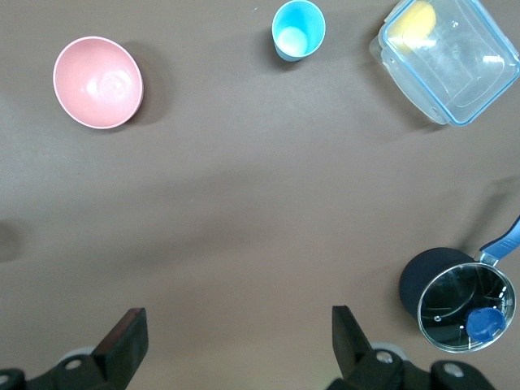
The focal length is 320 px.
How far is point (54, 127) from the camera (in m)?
0.537
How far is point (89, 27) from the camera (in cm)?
50.6
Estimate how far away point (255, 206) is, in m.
0.574
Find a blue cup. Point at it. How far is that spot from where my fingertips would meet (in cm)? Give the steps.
Where the fingertips would meet: at (241, 310), depth ≈ 16.4 cm
Blue cup: at (298, 22), depth ≈ 49.8 cm
Ahead = object depth − fingertip depth = 49.8 − 16.4 = 33.4 cm
Right of the fingertips ≈ 6.9 cm
Down from the fingertips ≈ -33.7 cm
Straight-line distance = √(ahead² + right² + down²) = √(33.4² + 6.9² + (-33.7)²) = 47.9 cm
